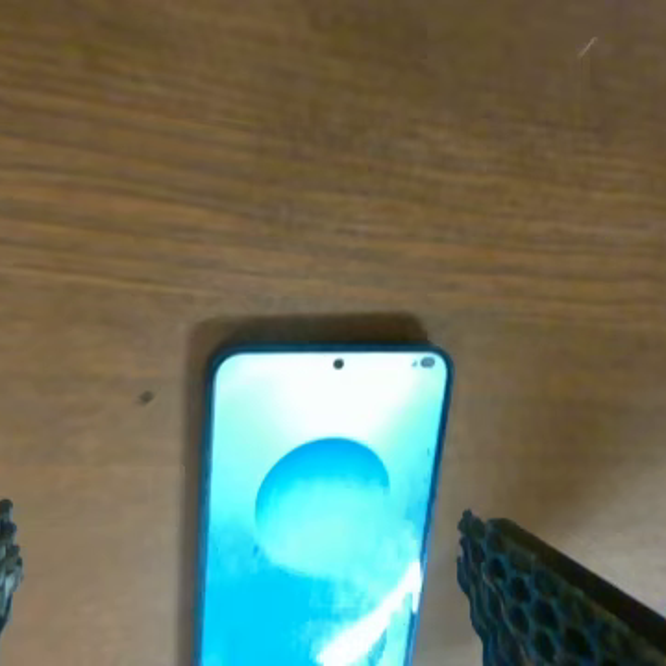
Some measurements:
> How far ahead of the fingertips is the phone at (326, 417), measured along the gripper's pointing direction?
(A) 79 millimetres
(B) 136 millimetres
(A) 79 millimetres
> In this wrist-cam shot, is the phone on the left or the right side of the fingers?
(A) right
(B) left
(A) right
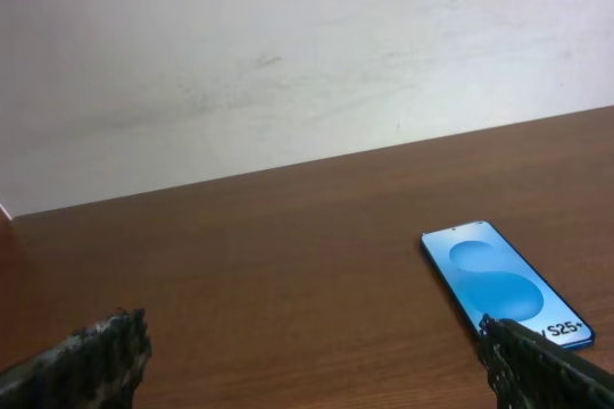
> How far ahead of the fingertips is the phone, measured along the gripper's pointing direction?
(A) 356 millimetres
(B) 709 millimetres
(C) 1411 millimetres
(D) 179 millimetres
(D) 179 millimetres
> In this wrist-cam shot, is the phone on the left or the right side of the fingers?
(A) right
(B) left
(A) right
